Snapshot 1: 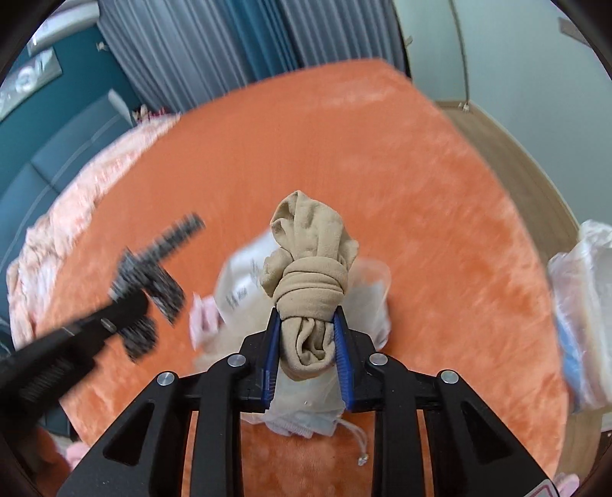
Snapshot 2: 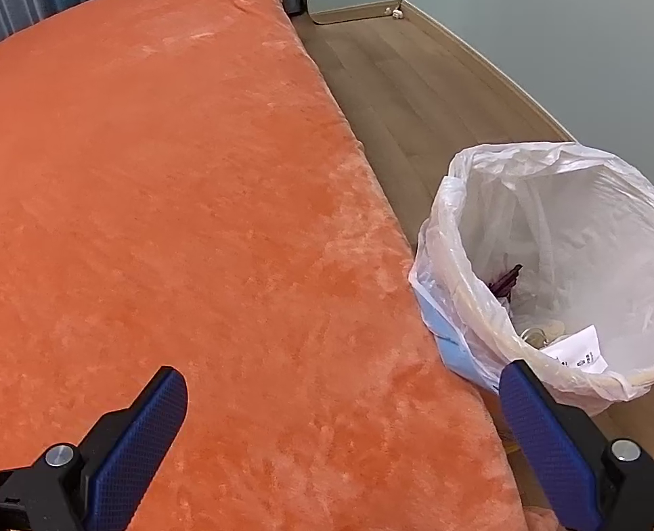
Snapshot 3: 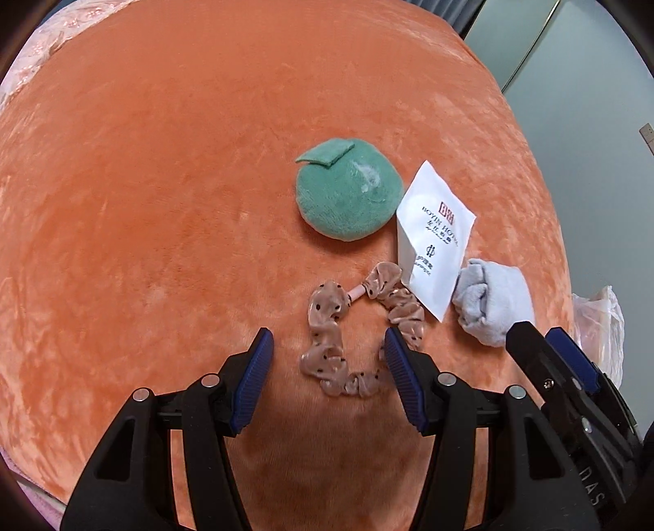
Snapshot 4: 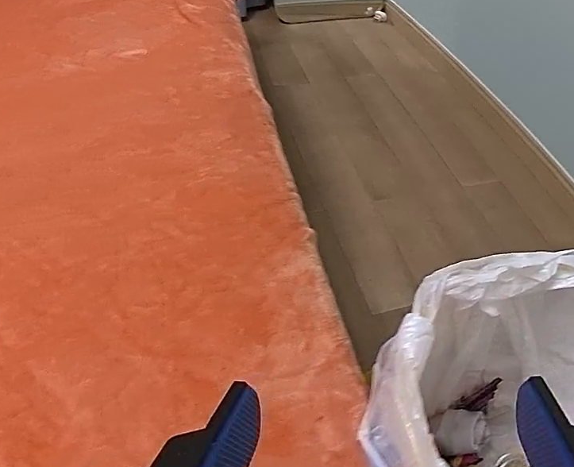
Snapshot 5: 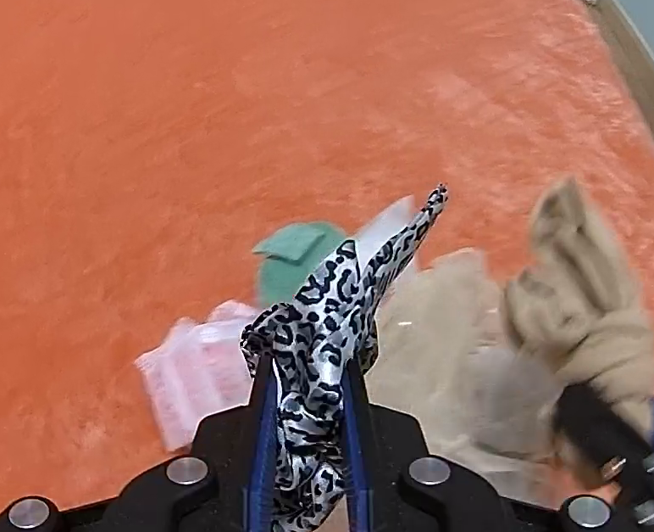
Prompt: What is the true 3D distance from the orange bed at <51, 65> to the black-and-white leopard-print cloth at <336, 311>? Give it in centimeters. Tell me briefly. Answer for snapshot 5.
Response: Straight line: 37.1 centimeters.

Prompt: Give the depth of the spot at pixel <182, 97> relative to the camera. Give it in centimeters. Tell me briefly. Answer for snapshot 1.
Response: I'd estimate 159.0 centimeters.

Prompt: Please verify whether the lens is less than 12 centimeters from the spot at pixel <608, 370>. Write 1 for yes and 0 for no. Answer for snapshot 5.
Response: 0

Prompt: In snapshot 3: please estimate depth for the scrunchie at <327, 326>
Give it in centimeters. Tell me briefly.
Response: It's about 11.9 centimeters away.

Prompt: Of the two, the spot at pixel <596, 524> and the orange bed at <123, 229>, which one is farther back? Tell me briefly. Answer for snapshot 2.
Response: That's the orange bed at <123, 229>.

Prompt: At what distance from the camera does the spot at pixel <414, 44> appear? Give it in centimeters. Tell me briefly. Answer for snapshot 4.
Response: 174.1 centimeters or so.

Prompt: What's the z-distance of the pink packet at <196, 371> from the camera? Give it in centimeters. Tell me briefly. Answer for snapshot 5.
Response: Its depth is about 22.2 centimeters.

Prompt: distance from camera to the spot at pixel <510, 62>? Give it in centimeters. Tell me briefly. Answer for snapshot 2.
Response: Looks like 122.2 centimeters.

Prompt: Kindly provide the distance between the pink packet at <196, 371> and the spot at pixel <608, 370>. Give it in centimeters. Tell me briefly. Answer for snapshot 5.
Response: It's about 16.6 centimeters.

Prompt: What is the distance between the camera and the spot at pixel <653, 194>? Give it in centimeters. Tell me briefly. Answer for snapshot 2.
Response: 30.8 centimeters.

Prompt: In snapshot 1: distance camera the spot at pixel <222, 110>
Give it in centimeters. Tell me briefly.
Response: That's 93.0 centimeters.

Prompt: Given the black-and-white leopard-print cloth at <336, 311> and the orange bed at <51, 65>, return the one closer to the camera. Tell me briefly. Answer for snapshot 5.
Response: Looks like the black-and-white leopard-print cloth.

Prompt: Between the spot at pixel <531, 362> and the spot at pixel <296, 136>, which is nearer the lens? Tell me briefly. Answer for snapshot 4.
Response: The closer one is the spot at pixel <531, 362>.

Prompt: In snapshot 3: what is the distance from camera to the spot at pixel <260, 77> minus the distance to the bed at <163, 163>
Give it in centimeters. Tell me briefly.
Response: Roughly 5.1 centimeters farther from the camera.

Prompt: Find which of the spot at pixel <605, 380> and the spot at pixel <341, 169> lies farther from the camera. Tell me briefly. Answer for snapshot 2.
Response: The spot at pixel <341, 169> is more distant.

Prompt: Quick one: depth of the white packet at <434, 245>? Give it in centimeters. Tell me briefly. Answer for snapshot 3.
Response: Maybe 15.1 centimeters.

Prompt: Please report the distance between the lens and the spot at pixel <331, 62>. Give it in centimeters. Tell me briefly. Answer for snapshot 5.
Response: The depth is 40.5 centimeters.

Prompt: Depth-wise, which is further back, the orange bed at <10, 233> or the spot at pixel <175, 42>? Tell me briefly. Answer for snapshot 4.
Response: The spot at pixel <175, 42>, it's more distant.

